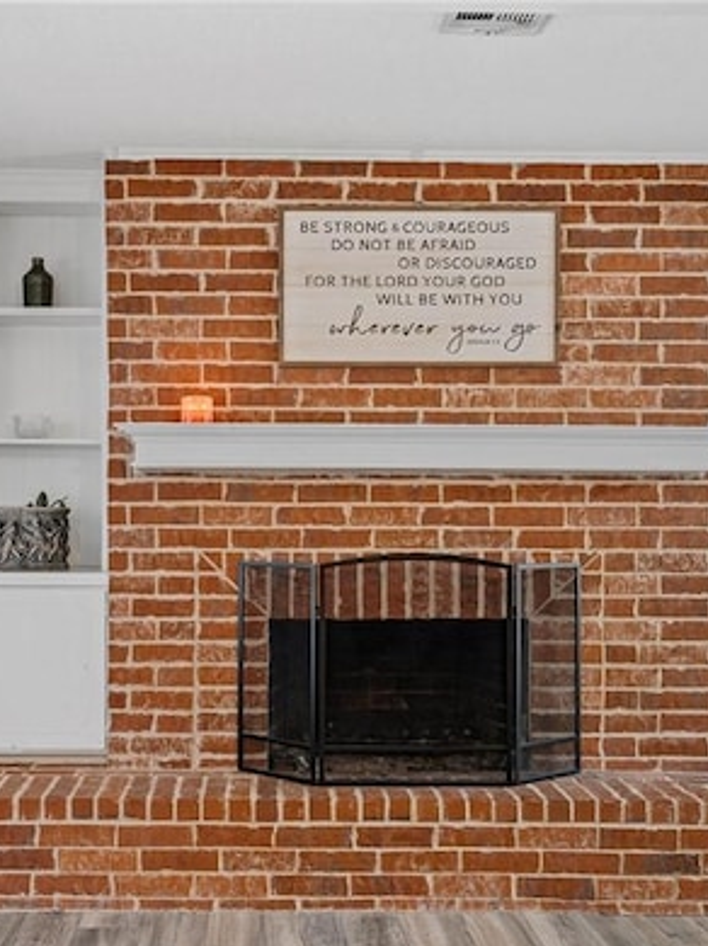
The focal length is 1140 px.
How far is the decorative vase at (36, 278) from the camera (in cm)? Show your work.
Edges: (38, 256), (38, 308)
True size ≈ 17.9 cm
Apparent size = 308 − 256 = 52 px
Depth = focal length × true size / apparent size = 1140 × 17.9 / 52 = 392.4 cm
